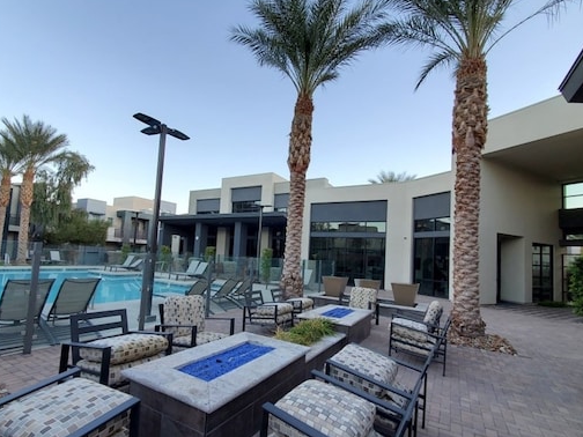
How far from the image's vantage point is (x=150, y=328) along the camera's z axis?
6.02 metres

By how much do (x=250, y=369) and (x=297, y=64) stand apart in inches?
357

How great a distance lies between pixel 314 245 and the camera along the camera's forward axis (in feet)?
70.8

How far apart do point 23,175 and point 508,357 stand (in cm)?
2568

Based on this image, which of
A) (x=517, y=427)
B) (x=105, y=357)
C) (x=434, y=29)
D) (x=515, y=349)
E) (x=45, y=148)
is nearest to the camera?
(x=105, y=357)

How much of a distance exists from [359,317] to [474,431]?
313cm

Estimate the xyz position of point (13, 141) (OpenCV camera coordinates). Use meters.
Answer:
(-17.06, -4.66, 18.25)

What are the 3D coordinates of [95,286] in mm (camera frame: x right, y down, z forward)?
(-3716, 1286, 5582)

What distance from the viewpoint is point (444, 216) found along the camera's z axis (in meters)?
15.8

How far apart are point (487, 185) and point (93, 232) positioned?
3272 centimetres

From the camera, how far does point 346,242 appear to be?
20.4 metres

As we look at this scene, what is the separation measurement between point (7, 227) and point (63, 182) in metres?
8.06

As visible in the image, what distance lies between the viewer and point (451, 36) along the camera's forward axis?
8170 mm

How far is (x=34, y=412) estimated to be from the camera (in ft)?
5.66

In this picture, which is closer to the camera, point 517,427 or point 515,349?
point 517,427

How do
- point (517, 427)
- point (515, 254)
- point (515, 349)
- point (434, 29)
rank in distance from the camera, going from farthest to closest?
1. point (515, 254)
2. point (434, 29)
3. point (515, 349)
4. point (517, 427)

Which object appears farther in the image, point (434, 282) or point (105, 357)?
point (434, 282)

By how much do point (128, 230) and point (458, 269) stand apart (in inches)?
1581

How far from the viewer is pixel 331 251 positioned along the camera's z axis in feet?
68.5

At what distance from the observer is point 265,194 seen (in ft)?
90.3

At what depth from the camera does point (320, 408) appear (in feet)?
6.86

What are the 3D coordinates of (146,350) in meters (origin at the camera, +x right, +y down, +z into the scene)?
(-1.67, 1.52, 3.38)

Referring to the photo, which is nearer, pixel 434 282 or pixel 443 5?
pixel 443 5
